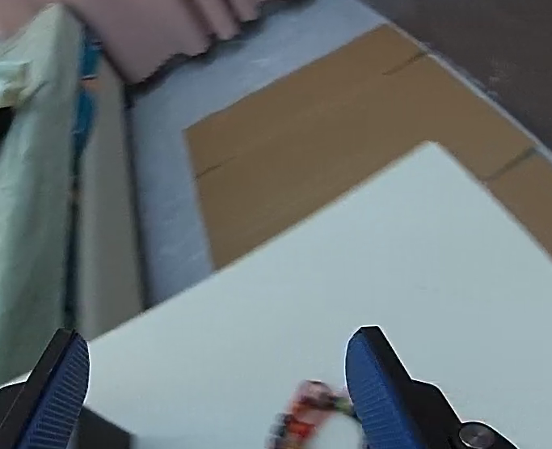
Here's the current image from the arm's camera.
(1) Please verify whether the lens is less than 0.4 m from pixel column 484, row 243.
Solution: Yes.
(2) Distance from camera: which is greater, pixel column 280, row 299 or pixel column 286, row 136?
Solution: pixel column 286, row 136
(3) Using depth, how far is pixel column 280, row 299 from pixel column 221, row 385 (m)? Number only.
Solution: 0.068
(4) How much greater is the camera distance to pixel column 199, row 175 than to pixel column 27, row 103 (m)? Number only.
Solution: 0.372
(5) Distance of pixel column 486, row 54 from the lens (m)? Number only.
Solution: 0.881
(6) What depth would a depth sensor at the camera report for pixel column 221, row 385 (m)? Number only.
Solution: 0.303
